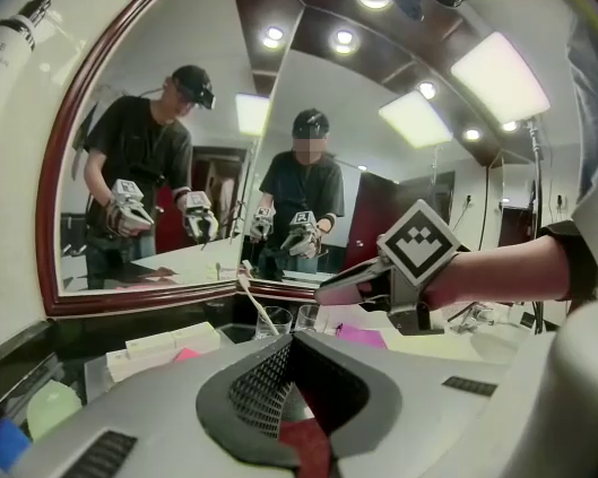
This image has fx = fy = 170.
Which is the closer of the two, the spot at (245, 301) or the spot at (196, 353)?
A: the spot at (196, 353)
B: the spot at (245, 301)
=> A
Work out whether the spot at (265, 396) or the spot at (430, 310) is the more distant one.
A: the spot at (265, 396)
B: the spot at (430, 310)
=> B
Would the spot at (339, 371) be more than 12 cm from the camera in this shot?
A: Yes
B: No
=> B
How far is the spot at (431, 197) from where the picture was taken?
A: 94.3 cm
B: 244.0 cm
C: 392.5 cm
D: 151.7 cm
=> A
